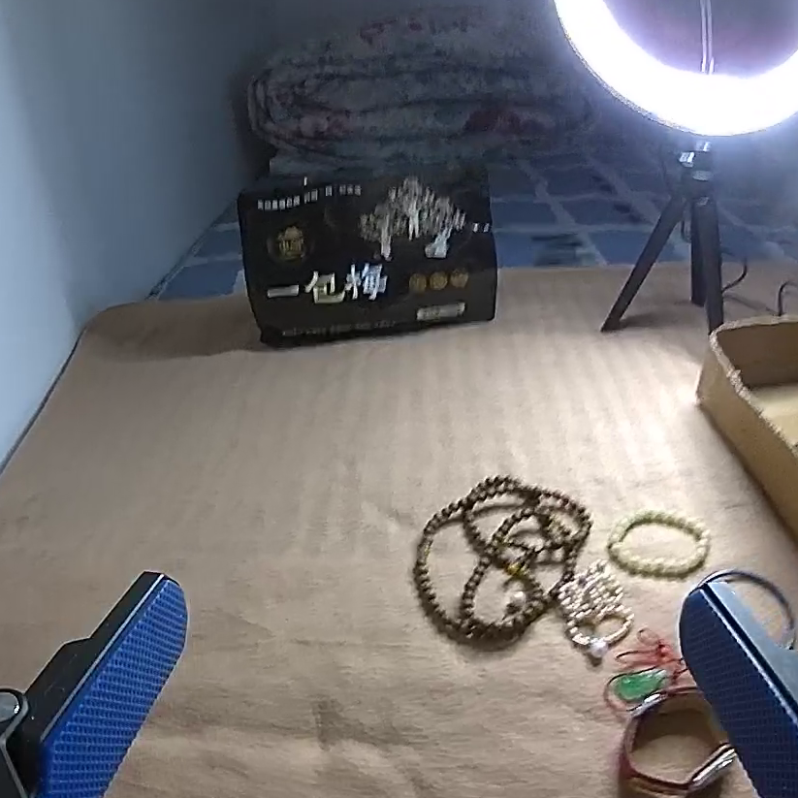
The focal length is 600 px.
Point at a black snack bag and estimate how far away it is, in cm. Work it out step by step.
Pixel: (346, 253)
Edge pixels: (244, 265), (493, 240)
Apparent size = √((493 − 244)² + (265 − 240)²) = 250 px
Actual size ≈ 23.4 cm
Distance = focal length × actual size ÷ apparent size = 600 × 23.4 ÷ 250 = 56.2 cm
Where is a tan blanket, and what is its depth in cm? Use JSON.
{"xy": [340, 791], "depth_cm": 24.1}
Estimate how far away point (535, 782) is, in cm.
23.7
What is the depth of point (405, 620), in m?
0.321
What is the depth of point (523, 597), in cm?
32.0
